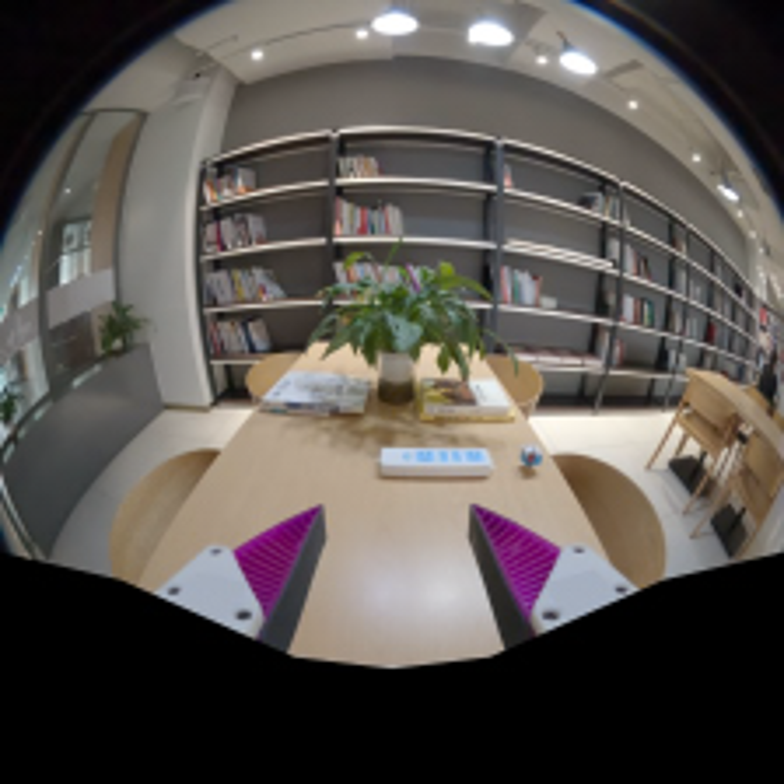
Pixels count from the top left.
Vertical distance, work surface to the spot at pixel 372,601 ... 0 millimetres
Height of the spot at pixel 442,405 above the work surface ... 39 millimetres
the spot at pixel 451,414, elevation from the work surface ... 19 millimetres
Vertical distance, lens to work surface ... 355 millimetres
